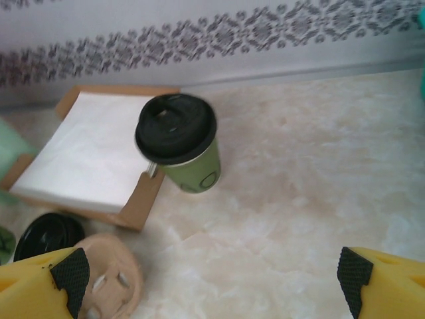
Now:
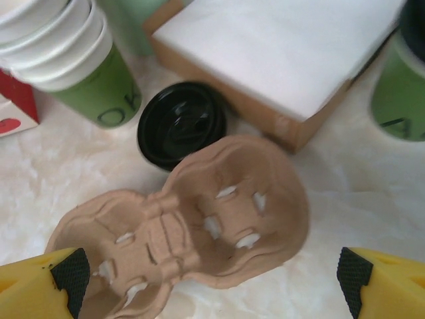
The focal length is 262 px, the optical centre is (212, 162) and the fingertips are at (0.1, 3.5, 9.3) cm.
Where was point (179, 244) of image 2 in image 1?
out of view
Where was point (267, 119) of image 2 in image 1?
[105, 218]
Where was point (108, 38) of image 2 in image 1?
out of view
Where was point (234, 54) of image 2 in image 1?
[74, 180]
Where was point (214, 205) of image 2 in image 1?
[92, 297]
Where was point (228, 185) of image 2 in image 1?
[97, 277]
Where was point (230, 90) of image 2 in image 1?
[74, 208]
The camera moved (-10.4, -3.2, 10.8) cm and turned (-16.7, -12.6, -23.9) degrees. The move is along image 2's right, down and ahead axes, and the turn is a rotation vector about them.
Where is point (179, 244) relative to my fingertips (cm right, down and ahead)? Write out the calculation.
In image 1: out of view, so can't triangulate
Estimated depth: about 19.5 cm
Right of the camera = (x - centre x) * depth / focal length = (179 - 212) * 19.5 / 262 = -2.5 cm
Down from the camera = (y - centre y) * depth / focal length = (244 - 162) * 19.5 / 262 = 6.1 cm
From the fingertips = (right, down, depth) - fingertips = (-2.5, 6.1, 19.5) - (0.1, 3.5, 9.3) = (-2.6, 2.6, 10.2) cm
Would the fingertips close on that exact spot? no
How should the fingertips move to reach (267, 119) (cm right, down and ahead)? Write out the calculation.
In image 1: (105, 218)
Lens distortion: small
Without the rotation = (105, 218) rotated by (16.7, 12.6, 23.9) degrees = (169, 108)
Disparity in x = 169 - 267 = -98 px
Pixels from centre = 169 - 212 = -43 px
Depth = (focal length * move right - pixels from centre * move ahead) / disparity = (262 * (-10.4) - (-43) * 10.8) / (-98) = (-2724.8 - (-464.4)) / (-98) = -2260.4 / (-98) = 23.1 cm
Right of the camera = (x - centre x) * depth / focal length = (267 - 212) * 23.1 / 262 = 4.8 cm
Down from the camera = (y - centre y) * depth / focal length = (119 - 162) * 23.1 / 262 = -3.8 cm
From the fingertips = (right, down, depth) - fingertips = (4.8, -3.8, 23.1) - (0.1, 3.5, 9.3) = (4.7, -7.3, 13.8) cm
Would the fingertips close on that exact spot? no
